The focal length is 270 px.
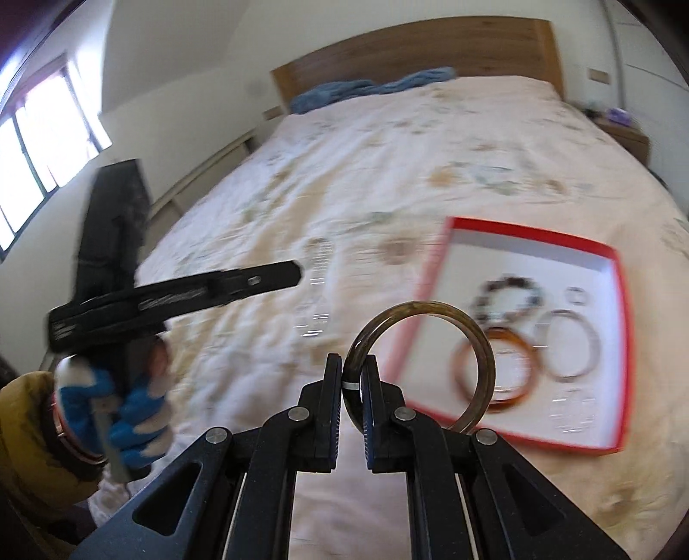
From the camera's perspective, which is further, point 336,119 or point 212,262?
point 336,119

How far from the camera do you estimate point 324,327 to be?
0.29m

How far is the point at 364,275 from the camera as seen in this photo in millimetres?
322

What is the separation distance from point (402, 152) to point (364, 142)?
19.1cm

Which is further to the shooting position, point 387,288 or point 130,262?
point 387,288

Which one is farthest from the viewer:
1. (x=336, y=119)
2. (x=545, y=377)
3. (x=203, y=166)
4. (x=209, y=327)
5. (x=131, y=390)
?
(x=203, y=166)

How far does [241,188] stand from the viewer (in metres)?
0.84

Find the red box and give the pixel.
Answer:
(620, 344)

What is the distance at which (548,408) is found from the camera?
15.8cm

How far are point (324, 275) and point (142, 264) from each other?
87.7 centimetres

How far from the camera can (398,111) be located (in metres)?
0.84

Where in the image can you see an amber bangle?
[489,372]

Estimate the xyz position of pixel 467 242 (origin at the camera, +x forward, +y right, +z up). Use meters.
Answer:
(0.285, 0.136, 0.060)

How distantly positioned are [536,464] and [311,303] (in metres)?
0.30

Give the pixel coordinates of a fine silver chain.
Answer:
[572, 413]

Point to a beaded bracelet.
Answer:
(508, 297)

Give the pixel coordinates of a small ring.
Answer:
[575, 297]

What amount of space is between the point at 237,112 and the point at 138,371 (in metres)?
2.31

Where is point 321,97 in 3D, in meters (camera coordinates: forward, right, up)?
(1.131, -0.160, 1.049)

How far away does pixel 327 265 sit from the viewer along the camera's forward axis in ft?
1.18

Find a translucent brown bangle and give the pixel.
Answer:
(420, 366)

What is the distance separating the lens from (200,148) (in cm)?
146.3

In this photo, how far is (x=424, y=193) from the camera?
406 mm
